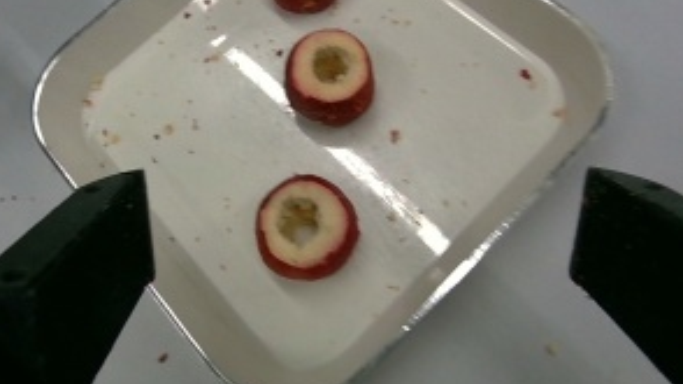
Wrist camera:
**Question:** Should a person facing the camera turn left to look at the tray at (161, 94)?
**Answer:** no

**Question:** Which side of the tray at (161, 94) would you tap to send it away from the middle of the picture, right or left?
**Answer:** right

